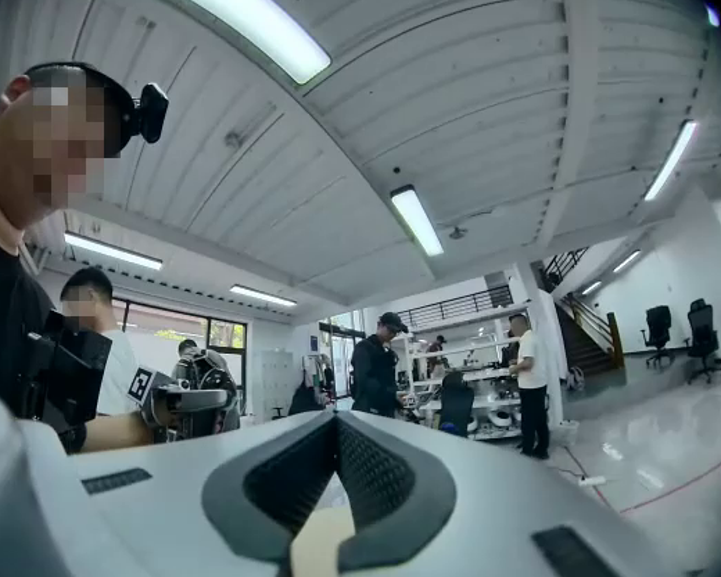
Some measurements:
Q1. I'm trying to tell which is farther from the camera, the spot at (x=289, y=362) or the spot at (x=307, y=176).
A1. the spot at (x=289, y=362)

Q2. What distance separates the spot at (x=329, y=147) from the camera?
A2. 1.24 meters

Q3. Which one is farther, camera-wise: the spot at (x=287, y=200) or the spot at (x=168, y=333)?
A3. the spot at (x=168, y=333)

Q4. Estimate how far from the lens the spot at (x=436, y=208) is.
A4. 2.21 meters

Q5. How far does the camera sit from the spot at (x=423, y=157)?
A5. 1.60 meters

